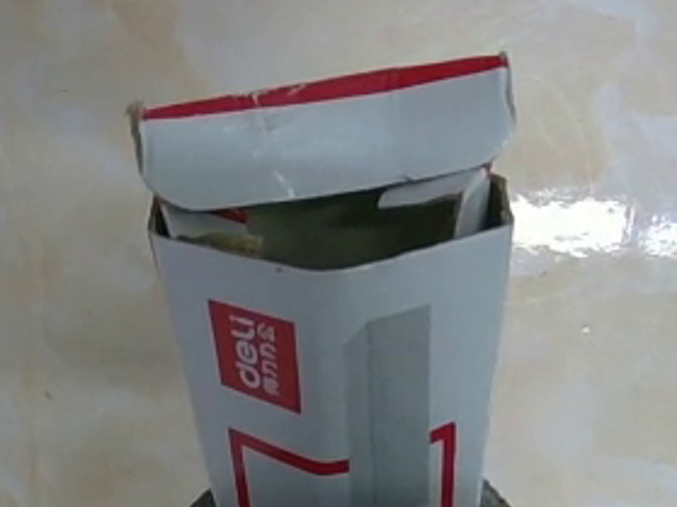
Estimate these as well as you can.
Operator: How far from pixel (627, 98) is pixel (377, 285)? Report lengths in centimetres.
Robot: approx. 10.2 cm
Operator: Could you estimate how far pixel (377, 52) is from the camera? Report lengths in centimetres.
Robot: approx. 16.7 cm
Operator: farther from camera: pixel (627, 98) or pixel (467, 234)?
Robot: pixel (627, 98)
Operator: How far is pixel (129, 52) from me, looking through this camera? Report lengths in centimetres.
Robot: approx. 16.6 cm
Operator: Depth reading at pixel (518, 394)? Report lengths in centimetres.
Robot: approx. 17.7 cm
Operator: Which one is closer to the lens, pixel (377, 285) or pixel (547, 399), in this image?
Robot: pixel (377, 285)
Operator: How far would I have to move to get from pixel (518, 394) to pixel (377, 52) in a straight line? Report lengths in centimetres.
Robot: approx. 6.7 cm
